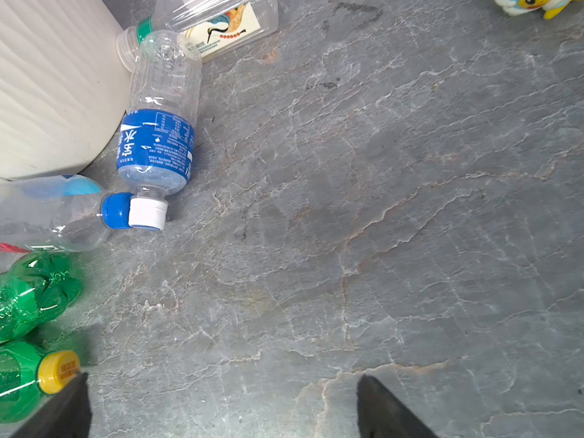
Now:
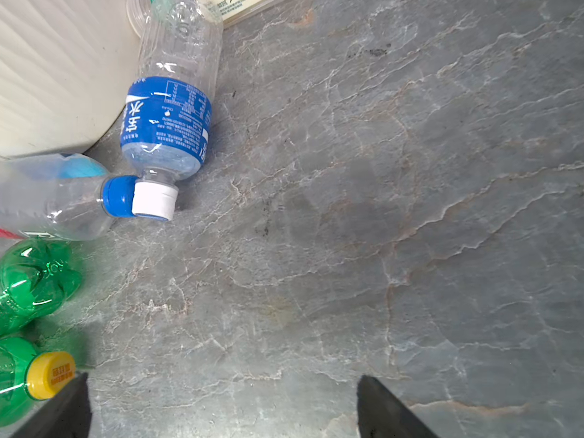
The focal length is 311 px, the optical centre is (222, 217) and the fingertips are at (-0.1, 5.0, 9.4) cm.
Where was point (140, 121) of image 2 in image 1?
[134, 147]
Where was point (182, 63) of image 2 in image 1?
[168, 97]
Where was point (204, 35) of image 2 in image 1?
[186, 69]
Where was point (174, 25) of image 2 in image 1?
[160, 63]
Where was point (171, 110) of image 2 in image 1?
[160, 137]
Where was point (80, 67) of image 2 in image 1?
[78, 99]
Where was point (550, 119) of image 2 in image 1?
[458, 139]
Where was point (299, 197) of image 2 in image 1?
[270, 206]
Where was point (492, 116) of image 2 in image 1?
[417, 137]
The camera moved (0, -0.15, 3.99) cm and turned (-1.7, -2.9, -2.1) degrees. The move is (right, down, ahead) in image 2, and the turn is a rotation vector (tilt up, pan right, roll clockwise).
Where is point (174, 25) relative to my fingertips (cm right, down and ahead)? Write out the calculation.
Match in image 1: (160, 63)
Lens distortion: small
Corrected for the turn = (160, 63) rotated by (1.7, 2.9, 2.1) degrees = (181, 51)
Disparity in y = 51 - 25 = 26 px
Pixels from centre = 51 - 217 = -166 px
Depth = (focal length * move down - pixels from centre * move ahead) / disparity = (311 * (-0.15) - (-166) * 3.99) / 26 = (-46.65 - (-662.34)) / 26 = 615.69 / 26 = 23.7 cm
Right of the camera ≈ -3.7 cm
Down from the camera ≈ -13.7 cm
From the fingertips = (right, down, depth) - fingertips = (-3.7, -13.7, 23.7) - (-0.1, 5.0, 9.4) = (-3.6, -18.7, 14.3) cm
Would closing now pinch that exact spot? no
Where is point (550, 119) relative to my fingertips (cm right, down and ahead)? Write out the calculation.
Match in image 1: (458, 139)
Lens distortion: small
Corrected for the turn = (458, 139) rotated by (1.7, 2.9, 2.1) degrees = (489, 135)
Disparity in x = 489 - 550 = -61 px
Pixels from centre = 489 - 222 = 267 px
Depth = (focal length * move right - pixels from centre * move ahead) / disparity = (311 * 0 - 267 * 3.99) / (-61) = (0 - 1065.33) / (-61) = -1065.33 / (-61) = 17.5 cm
Right of the camera ≈ 18.5 cm
Down from the camera ≈ -5.2 cm
From the fingertips = (right, down, depth) - fingertips = (18.5, -5.2, 17.5) - (-0.1, 5.0, 9.4) = (18.6, -10.2, 8.1) cm
Would closing now pinch that exact spot? no
